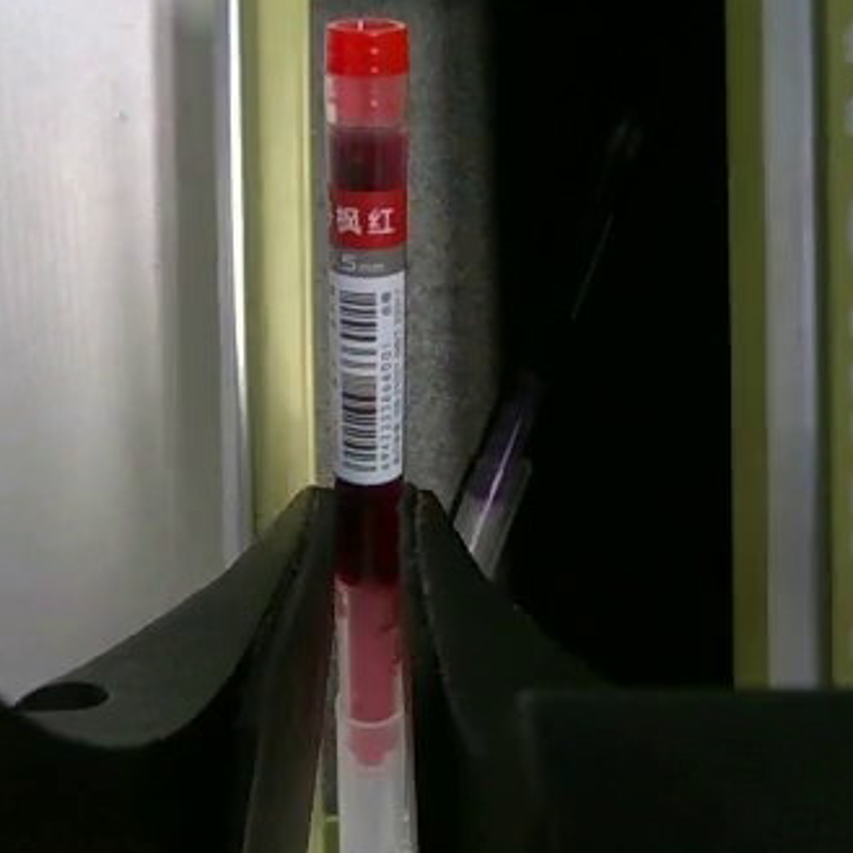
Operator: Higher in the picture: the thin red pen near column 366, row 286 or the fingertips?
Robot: The thin red pen near column 366, row 286
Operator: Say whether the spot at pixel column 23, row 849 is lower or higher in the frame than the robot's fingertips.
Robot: Lower
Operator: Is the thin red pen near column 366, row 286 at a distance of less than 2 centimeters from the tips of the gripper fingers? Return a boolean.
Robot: False
